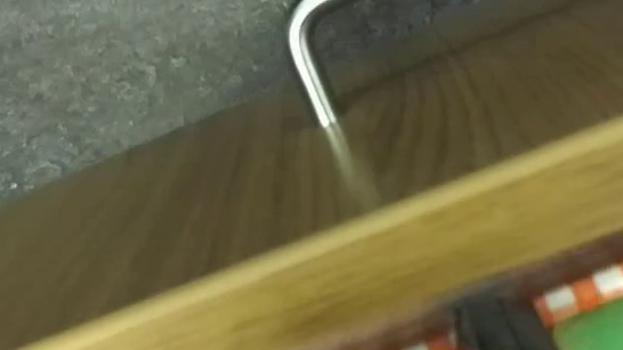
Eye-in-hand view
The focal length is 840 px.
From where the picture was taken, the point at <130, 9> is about 38.2 inches away.
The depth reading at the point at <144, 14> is 38.3 inches.
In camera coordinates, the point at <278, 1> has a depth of 37.9 inches.
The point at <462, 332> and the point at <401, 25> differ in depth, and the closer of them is the point at <462, 332>.
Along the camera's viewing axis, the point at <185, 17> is 38.3 inches out.
